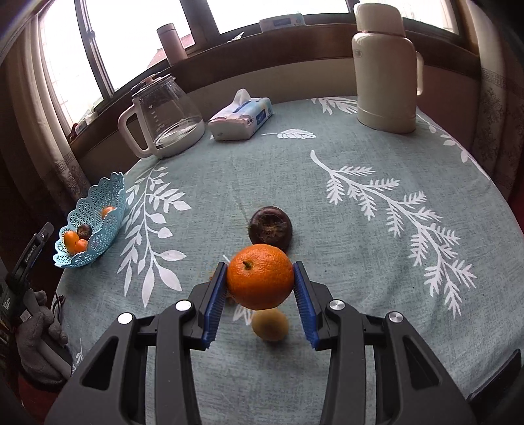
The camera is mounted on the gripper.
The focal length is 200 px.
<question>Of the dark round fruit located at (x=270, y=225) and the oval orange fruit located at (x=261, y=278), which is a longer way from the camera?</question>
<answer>the dark round fruit</answer>
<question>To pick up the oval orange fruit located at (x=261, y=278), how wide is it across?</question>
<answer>3.6 cm</answer>
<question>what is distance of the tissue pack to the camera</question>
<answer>34.7 cm</answer>
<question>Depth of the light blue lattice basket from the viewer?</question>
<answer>33.2 cm</answer>
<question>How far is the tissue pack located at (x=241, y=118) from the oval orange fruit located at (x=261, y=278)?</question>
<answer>33.0 cm</answer>
